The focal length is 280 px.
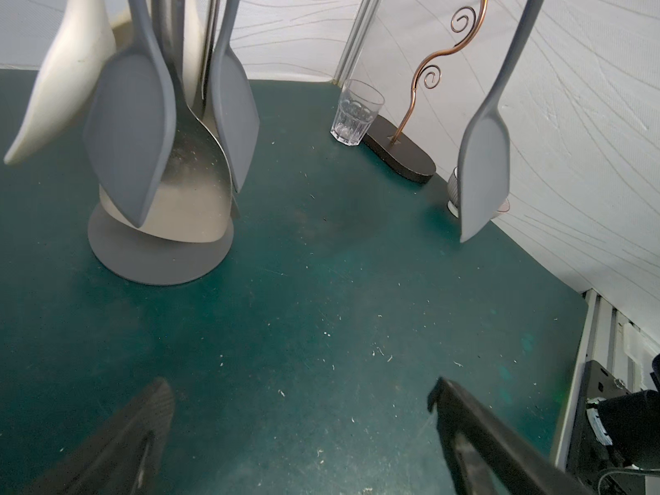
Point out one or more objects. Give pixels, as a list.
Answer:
- ribbed clear glass (355, 114)

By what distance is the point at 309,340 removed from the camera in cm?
27.6

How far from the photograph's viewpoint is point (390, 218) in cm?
45.6

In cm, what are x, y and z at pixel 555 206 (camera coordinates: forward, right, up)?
(57.1, 42.4, 7.4)

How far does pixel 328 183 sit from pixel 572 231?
0.48m

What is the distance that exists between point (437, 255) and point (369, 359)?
0.721 feet

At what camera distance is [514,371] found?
36.8cm

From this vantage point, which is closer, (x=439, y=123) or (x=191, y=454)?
(x=191, y=454)

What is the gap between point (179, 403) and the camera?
201 millimetres

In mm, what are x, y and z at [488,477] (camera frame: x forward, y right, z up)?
(85, 44, -61)

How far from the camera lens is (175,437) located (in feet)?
0.62

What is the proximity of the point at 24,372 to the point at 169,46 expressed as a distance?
0.729 feet

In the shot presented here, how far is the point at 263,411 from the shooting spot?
0.22 meters

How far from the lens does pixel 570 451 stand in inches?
13.00

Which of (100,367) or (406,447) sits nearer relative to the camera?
(100,367)

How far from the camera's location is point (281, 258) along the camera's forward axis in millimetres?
320

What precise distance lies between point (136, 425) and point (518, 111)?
0.69m
